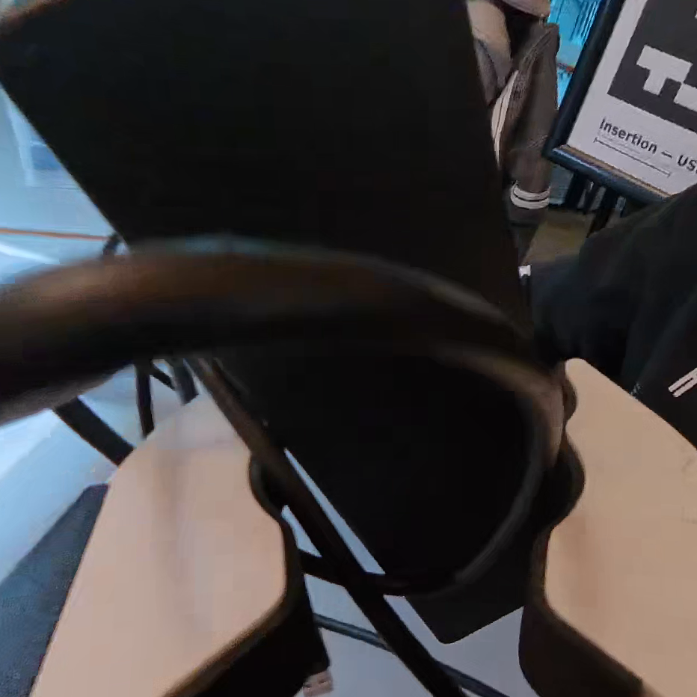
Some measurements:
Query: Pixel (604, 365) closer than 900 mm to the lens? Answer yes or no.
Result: Yes
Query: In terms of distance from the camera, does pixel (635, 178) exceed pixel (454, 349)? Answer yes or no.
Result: Yes
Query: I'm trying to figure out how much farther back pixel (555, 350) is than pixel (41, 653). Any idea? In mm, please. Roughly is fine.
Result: 396 mm
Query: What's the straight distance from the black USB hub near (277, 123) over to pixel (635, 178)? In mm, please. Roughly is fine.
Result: 732 mm
